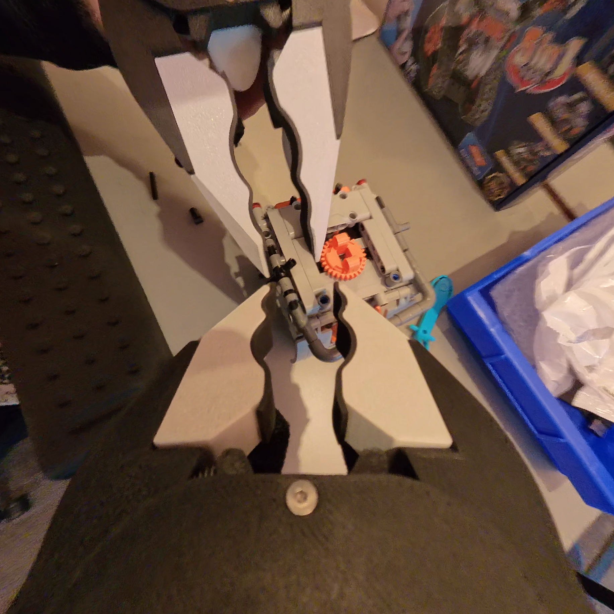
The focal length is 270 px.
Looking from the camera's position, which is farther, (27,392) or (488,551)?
(27,392)

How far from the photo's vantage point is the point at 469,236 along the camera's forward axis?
0.323 meters

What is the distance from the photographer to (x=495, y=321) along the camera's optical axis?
0.769 ft

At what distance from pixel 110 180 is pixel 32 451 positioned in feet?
4.077

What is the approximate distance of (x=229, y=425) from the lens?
65mm

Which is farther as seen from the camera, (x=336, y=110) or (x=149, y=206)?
(x=149, y=206)

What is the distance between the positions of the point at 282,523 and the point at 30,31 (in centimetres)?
27.9

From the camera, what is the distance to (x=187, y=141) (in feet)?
0.390

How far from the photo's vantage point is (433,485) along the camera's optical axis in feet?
0.178

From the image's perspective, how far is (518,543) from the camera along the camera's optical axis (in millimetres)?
47

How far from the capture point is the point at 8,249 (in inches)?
8.42

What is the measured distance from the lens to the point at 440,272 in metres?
0.301

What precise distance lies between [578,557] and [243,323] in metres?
1.965

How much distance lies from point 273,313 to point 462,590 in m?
0.105

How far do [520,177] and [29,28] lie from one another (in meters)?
0.423

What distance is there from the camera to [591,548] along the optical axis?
119.8 cm

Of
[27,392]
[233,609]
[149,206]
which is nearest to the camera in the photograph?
[233,609]

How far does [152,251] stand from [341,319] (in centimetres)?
22.5

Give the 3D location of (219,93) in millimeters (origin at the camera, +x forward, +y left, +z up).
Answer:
(115, 37, 90)

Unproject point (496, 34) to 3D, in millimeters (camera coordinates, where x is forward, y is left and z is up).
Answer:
(273, -189, 271)

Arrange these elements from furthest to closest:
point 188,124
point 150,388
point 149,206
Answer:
1. point 149,206
2. point 188,124
3. point 150,388

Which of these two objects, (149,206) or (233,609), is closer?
(233,609)

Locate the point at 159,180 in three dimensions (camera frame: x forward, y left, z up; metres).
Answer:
(0.277, 0.151, 0.130)
